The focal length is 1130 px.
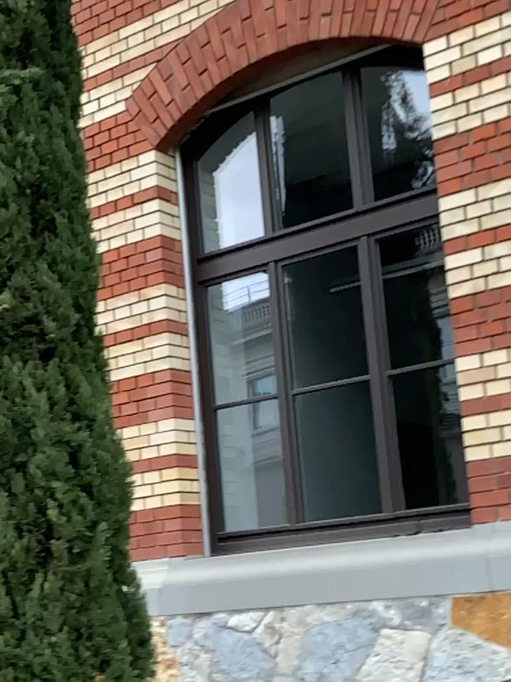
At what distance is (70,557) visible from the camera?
4.54 meters

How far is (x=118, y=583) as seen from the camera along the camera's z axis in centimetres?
471

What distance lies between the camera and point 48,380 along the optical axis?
15.1 feet

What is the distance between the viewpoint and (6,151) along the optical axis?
15.8 feet

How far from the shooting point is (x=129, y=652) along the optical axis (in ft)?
15.5

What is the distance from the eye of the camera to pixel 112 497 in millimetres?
4683
